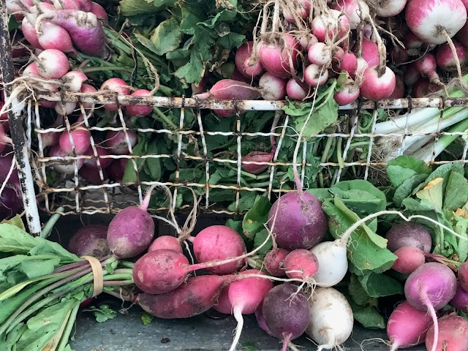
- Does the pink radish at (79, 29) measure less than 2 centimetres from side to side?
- No.
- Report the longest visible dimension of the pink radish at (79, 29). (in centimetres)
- About 7.9 centimetres.
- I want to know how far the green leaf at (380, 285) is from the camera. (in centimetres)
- About 65.0 centimetres.
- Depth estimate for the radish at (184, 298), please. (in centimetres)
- About 64.0 centimetres.
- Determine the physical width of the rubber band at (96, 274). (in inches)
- About 0.4 inches.
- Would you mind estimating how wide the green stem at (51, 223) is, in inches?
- About 0.4 inches.
